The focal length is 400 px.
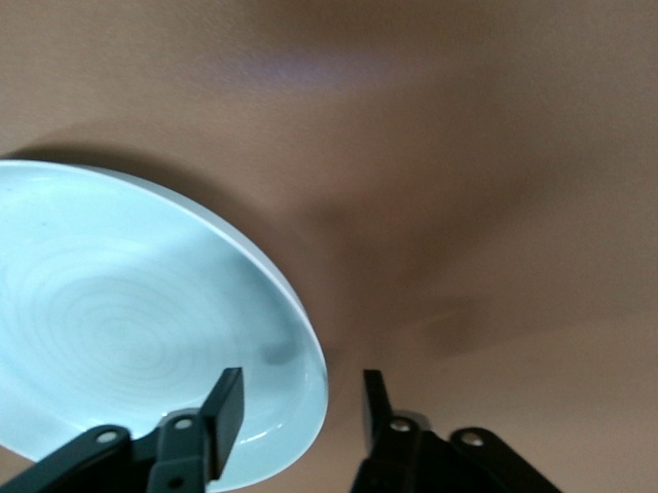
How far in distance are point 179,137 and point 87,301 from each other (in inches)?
3.47

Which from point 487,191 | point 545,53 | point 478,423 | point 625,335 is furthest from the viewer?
point 478,423

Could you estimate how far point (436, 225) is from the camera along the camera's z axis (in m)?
0.141

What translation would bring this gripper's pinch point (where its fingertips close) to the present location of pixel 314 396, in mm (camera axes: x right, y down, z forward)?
(3, 7, 15)

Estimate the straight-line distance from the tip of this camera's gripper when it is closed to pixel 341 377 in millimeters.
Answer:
26

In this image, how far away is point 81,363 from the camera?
188mm

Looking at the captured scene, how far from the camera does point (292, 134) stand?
128mm

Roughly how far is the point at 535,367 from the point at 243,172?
146 mm

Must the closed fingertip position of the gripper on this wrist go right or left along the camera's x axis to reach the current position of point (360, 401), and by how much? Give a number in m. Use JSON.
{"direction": "right", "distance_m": 0.025}

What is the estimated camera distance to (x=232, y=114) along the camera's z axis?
12.6 cm

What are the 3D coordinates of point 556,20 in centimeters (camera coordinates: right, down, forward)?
(6.1, -6.2, 10.6)

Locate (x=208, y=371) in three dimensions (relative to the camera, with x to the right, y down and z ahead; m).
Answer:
(-0.057, 0.057, 0.184)

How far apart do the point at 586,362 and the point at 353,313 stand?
10.2 cm

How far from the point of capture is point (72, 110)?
0.129 m

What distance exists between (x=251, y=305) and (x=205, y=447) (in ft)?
0.204

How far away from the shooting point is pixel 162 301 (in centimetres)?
16.4

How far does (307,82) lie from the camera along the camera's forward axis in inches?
4.70

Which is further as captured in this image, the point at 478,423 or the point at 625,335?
the point at 478,423

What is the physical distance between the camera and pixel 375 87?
11.9 cm

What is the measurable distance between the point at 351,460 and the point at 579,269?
6.07 inches

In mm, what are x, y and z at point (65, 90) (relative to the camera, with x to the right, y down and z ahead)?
(-85, -50, 126)

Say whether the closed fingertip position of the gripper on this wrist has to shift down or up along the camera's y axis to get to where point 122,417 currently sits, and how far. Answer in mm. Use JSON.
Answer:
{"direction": "down", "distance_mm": 29}

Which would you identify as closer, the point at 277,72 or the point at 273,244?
the point at 277,72

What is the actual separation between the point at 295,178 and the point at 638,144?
10.8 cm

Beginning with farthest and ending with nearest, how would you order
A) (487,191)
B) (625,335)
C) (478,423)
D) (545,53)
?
(478,423) > (625,335) > (487,191) > (545,53)

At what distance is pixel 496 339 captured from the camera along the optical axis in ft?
0.542

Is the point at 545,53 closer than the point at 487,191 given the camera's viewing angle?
Yes
